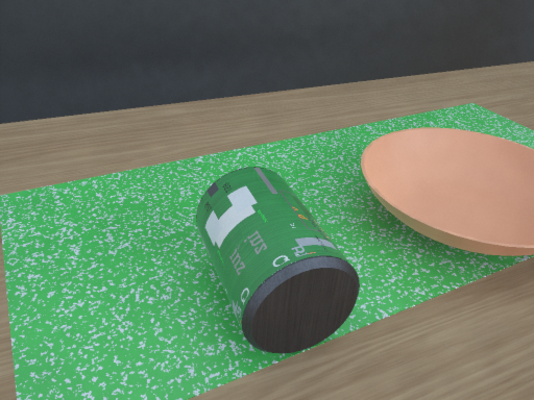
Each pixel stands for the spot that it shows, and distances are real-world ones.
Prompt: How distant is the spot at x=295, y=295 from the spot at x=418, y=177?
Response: 25.7 centimetres.

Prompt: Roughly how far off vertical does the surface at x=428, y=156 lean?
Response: 52°.

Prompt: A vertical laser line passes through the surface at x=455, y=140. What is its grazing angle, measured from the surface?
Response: 35°.

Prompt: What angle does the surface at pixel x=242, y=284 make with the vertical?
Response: 27°.

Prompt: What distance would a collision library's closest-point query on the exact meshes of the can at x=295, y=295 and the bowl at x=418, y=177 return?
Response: 6.9 centimetres.

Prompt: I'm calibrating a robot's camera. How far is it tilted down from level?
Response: 34°.

